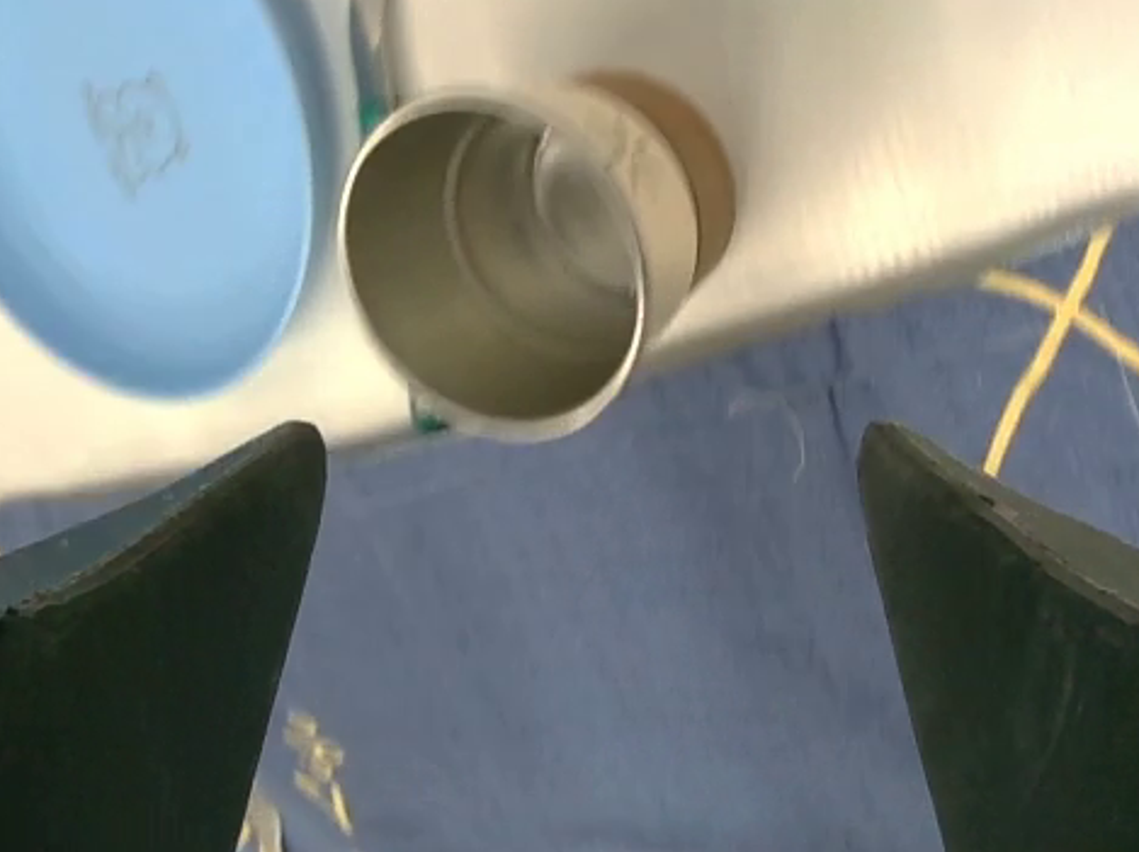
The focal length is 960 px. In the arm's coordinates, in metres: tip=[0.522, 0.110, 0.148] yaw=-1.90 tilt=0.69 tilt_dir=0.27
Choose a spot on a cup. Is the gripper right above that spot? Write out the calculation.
Cup: pixel (533, 226)
Going straight down, the gripper lands at: (784, 251)
Gap right in the picture ≈ -0.064 m
Gap up in the picture ≈ 0.005 m
Picture right, in the arm's axes = (cos(yaw), sin(yaw)) = (cos(-1.90), sin(-1.90)) = (-0.323, -0.946)
Picture up, in the arm's axes = (-sin(yaw), cos(yaw)) = (0.946, -0.323)
Move = gap right · picture right + gap up · picture up = -0.064 · (-0.323, -0.946) + 0.005 · (0.946, -0.323) = (0.025, 0.059) m
Target = tip + move = (0.522, 0.110) + (0.025, 0.059) = (0.547, 0.169) m
Length of the move = √(0.025² + 0.059²) = 0.064 m
Lined up (within 0.02 m)? 0.064 ≥ 0.02, so no
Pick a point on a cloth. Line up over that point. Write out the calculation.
Cloth: pixel (593, 656)
Going straight down, the gripper lands at: (784, 251)
Gap right in the picture ≈ -0.060 m
Gap up in the picture ≈ -0.157 m
Picture right, in the arm's axes = (cos(yaw), sin(yaw)) = (cos(-1.90), sin(-1.90)) = (-0.323, -0.946)
Picture up, in the arm's axes = (-sin(yaw), cos(yaw)) = (0.946, -0.323)
Move = gap right · picture right + gap up · picture up = -0.060 · (-0.323, -0.946) + (-0.157) · (0.946, -0.323) = (-0.129, 0.107) m
Target = tip + move = (0.522, 0.110) + (-0.129, 0.107) = (0.393, 0.217) m
Length of the move = √((-0.129)² + 0.107²) = 0.168 m
Lined up already (within 0.02 m)? 0.168 ≥ 0.02, so no
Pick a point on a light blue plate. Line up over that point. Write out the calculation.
Light blue plate: pixel (103, 105)
Going straight down, the gripper lands at: (784, 251)
Gap right in the picture ≈ -0.251 m
Gap up in the picture ≈ 0.025 m
Picture right, in the arm's axes = (cos(yaw), sin(yaw)) = (cos(-1.90), sin(-1.90)) = (-0.323, -0.946)
Picture up, in the arm's axes = (-sin(yaw), cos(yaw)) = (0.946, -0.323)
Move = gap right · picture right + gap up · picture up = -0.251 · (-0.323, -0.946) + 0.025 · (0.946, -0.323) = (0.105, 0.229) m
Target = tip + move = (0.522, 0.110) + (0.105, 0.229) = (0.627, 0.339) m
Length of the move = √(0.105² + 0.229²) = 0.252 m
Lined up already (within 0.02 m)? 0.252 ≥ 0.02, so no
